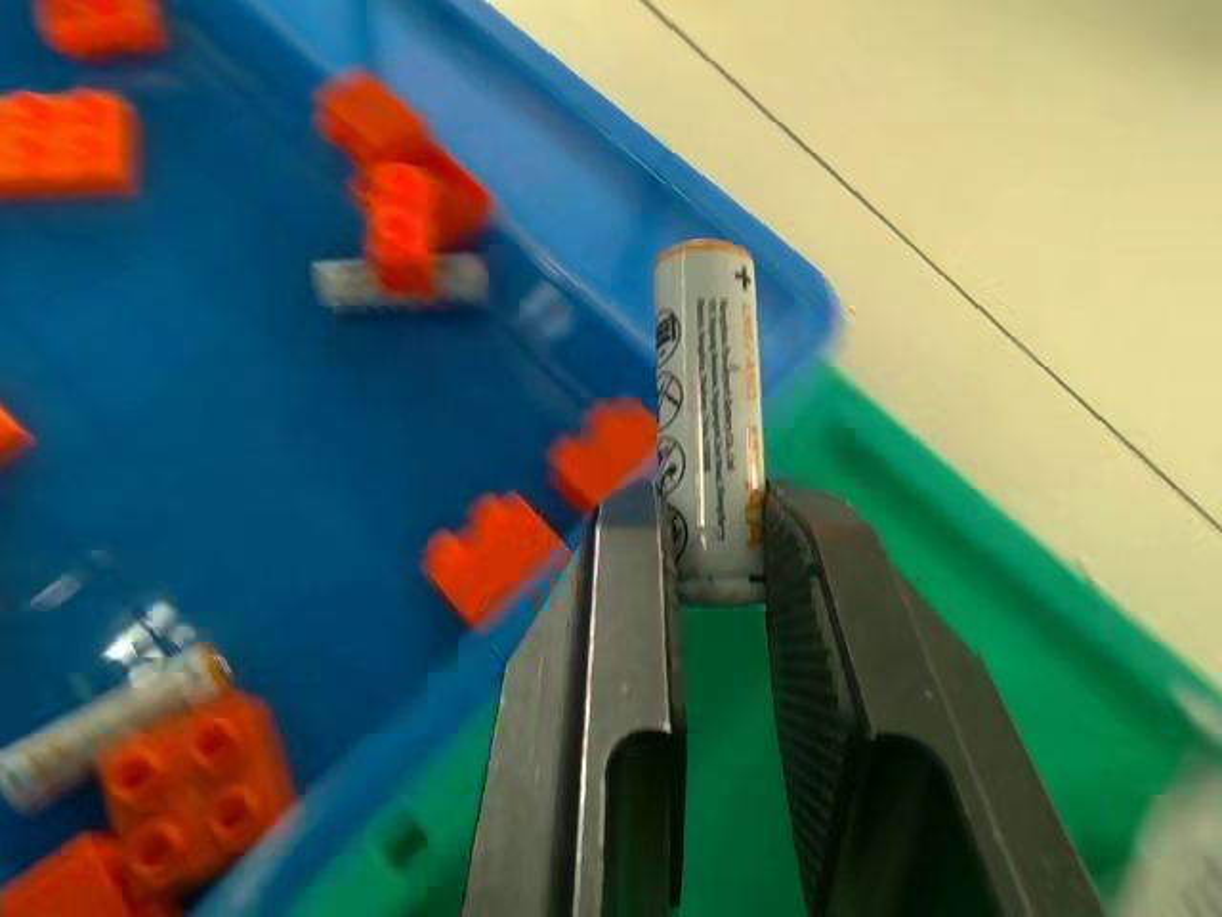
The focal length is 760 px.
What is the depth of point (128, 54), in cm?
25.3
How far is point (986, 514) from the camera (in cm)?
15.8
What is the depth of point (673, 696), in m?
0.062
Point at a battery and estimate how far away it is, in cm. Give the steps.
Location: (711, 421)
Edges: (662, 423), (763, 421)
Size in pixels = sqrt((763 - 662)^2 + (423 - 421)^2) = 101 px
True size ≈ 1.3 cm
Depth = focal length * true size / size in pixels = 760 * 1.3 / 101 = 9.8 cm
